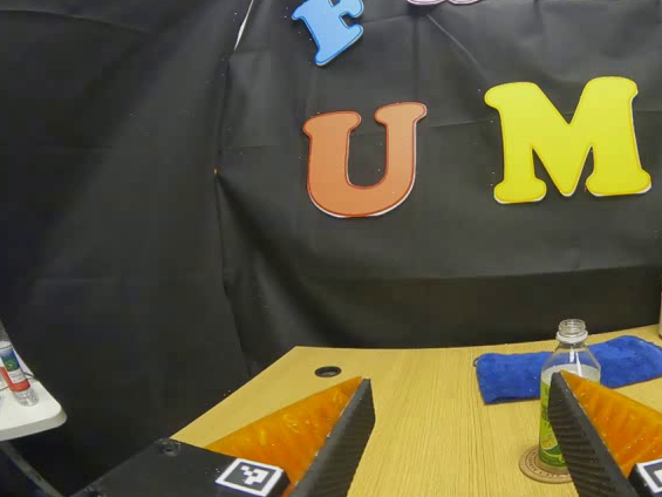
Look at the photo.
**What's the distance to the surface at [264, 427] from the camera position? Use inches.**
4.7 in

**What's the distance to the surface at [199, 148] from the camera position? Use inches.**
34.6 in

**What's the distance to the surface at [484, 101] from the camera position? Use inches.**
25.5 in

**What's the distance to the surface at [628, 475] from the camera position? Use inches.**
2.2 in

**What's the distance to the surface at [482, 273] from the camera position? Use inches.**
26.5 in

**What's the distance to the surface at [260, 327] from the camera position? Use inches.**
36.1 in

